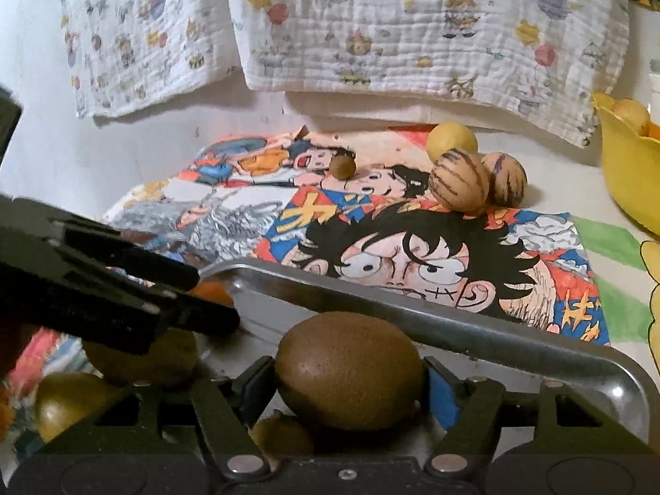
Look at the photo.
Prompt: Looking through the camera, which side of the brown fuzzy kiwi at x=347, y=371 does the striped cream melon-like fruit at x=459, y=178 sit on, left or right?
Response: Right

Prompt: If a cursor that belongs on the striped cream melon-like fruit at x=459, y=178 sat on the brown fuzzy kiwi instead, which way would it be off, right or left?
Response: Left

